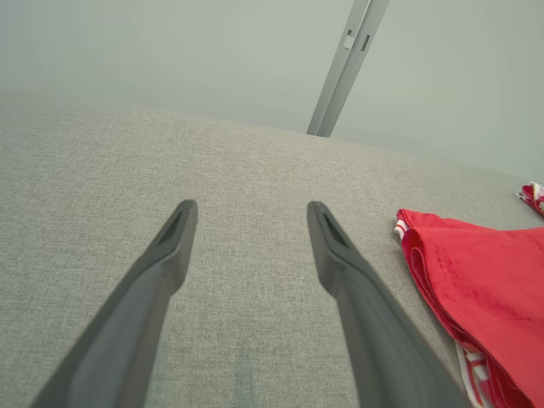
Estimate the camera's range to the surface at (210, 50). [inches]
The surface at (210, 50) sits about 23.4 in away.
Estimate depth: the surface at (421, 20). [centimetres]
Approximately 62.7 cm.
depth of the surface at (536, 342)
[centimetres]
Estimated at 19.5 cm.
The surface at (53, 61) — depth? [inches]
Estimated at 21.7 in.
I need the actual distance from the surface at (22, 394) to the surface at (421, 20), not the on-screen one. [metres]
About 0.849 m, straight-line.
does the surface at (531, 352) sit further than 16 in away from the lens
No.
